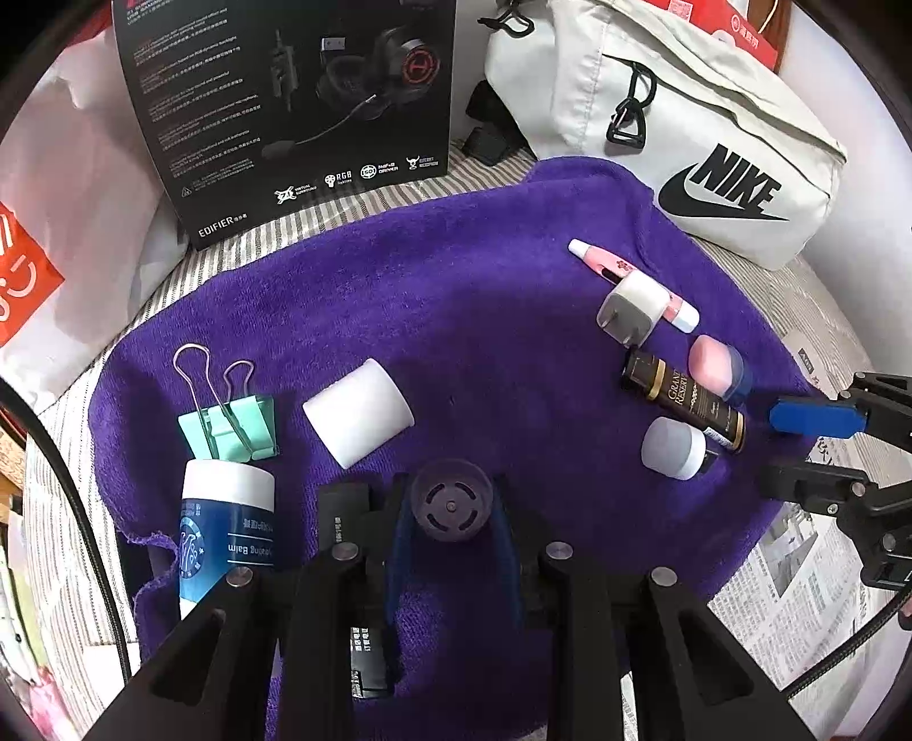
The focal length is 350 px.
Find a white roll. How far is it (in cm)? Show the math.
Position in the image: (359, 414)
Edges: (320, 440), (397, 387)
Size in pixels = √((397 − 320)² + (440 − 387)²) = 93 px
Actual size ≈ 3.1 cm
Depth = focal length × actual size ÷ size in pixels = 350 × 3.1 ÷ 93 = 11.7 cm
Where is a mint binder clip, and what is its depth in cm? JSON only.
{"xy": [231, 431], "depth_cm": 11.9}
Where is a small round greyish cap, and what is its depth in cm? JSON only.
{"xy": [451, 508], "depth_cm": 11.4}
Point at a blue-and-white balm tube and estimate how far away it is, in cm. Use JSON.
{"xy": [226, 525], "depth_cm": 8.7}
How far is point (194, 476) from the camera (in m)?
0.091
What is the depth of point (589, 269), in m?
0.186
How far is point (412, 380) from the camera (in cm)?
14.8
